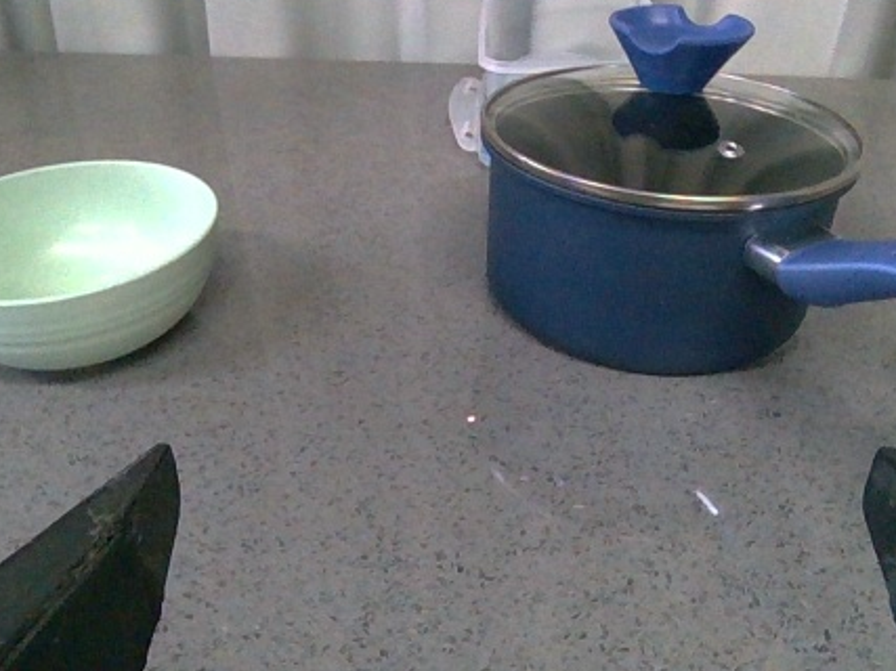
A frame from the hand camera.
**Question:** How much space is there between your fingertips and the green bowl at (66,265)? A rough figure will do.
**Answer:** 15 inches.

